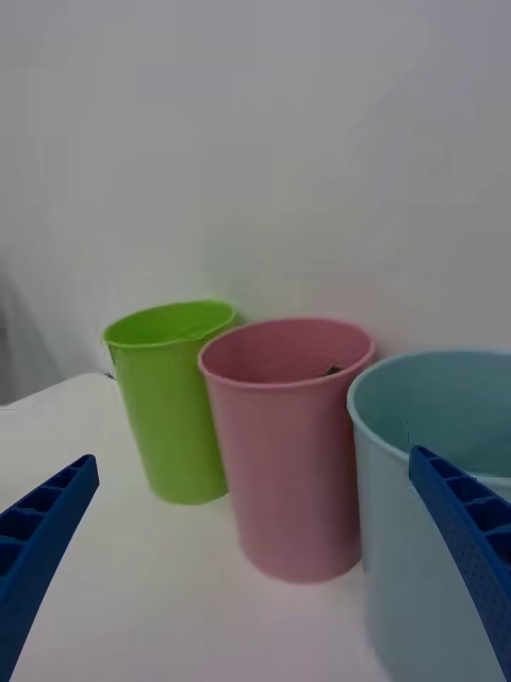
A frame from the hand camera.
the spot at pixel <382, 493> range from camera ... 26.2 cm
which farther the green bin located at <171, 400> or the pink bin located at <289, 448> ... The green bin
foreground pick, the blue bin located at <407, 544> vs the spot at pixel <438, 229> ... The blue bin located at <407, 544>
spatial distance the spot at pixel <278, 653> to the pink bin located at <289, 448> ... 17.7 cm
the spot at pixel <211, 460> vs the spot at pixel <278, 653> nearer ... The spot at pixel <278, 653>
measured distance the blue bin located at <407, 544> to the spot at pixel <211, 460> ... 30.0 cm
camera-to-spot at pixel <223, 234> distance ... 53.0 cm
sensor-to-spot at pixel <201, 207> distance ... 53.9 cm
